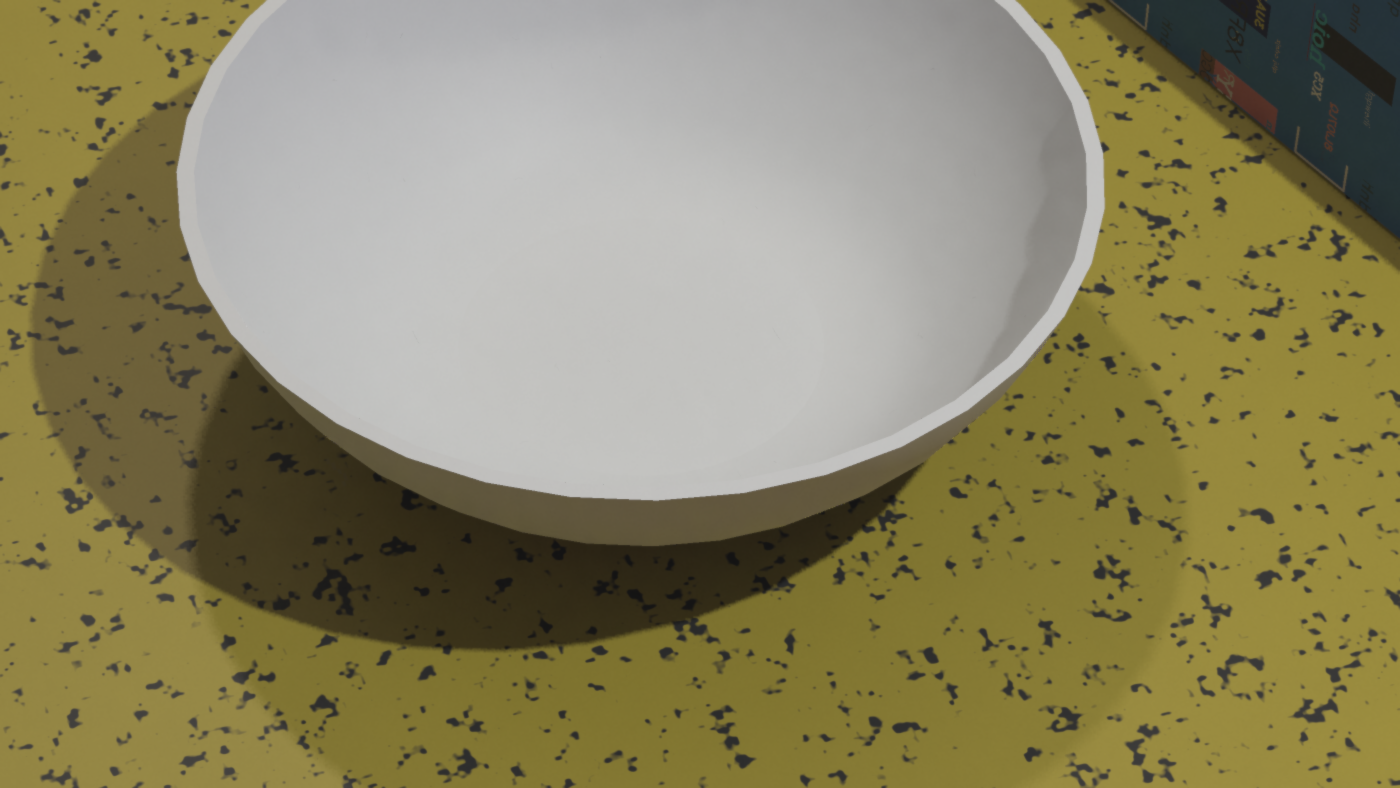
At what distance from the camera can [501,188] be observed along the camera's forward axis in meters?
0.821

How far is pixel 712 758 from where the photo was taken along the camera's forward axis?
733 millimetres

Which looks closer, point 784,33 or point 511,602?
point 511,602

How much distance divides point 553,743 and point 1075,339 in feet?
0.443

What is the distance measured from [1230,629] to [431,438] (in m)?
0.144

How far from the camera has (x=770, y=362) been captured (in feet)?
2.603

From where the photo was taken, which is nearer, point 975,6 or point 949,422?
point 949,422

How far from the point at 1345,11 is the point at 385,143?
0.179 meters

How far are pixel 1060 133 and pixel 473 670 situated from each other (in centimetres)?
14.3

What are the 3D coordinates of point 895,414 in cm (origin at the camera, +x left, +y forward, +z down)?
(-3.5, 77.5, 0.4)

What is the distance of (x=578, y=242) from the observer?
0.815m

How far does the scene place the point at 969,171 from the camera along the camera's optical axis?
801 mm

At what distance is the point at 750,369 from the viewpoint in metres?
0.792

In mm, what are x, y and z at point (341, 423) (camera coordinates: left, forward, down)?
(59, 720, 5)

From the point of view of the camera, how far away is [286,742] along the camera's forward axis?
73.5 centimetres

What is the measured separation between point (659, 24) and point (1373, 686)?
19.0 cm

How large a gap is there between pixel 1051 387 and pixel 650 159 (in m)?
0.090

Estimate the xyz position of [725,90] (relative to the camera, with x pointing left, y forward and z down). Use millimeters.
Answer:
(-5, 827, -57)

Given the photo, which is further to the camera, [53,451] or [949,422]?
[53,451]

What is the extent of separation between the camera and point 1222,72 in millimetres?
848

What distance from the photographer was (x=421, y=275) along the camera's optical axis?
80.6 cm
